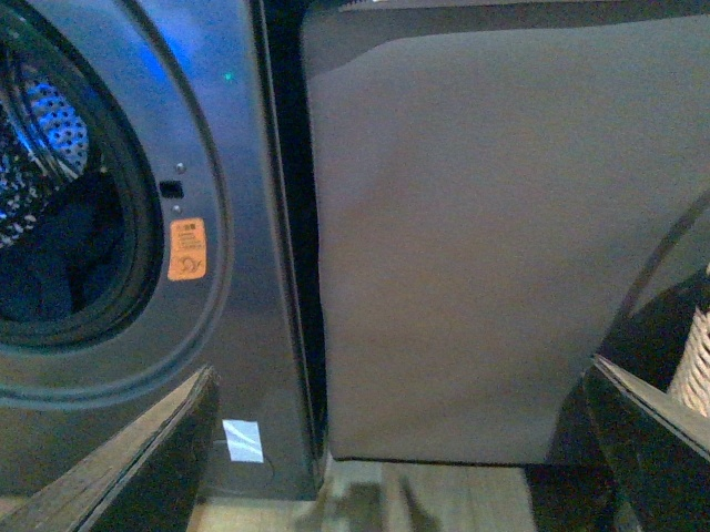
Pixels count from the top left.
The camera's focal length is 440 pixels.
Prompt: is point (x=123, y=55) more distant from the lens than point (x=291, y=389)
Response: no

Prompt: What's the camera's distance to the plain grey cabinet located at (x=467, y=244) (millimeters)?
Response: around 317 mm

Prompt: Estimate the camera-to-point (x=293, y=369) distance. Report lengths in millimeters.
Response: around 399 mm

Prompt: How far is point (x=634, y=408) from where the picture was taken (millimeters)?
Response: around 83 mm

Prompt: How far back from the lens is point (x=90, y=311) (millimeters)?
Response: around 411 mm

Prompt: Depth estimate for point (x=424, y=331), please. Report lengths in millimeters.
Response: around 368 mm

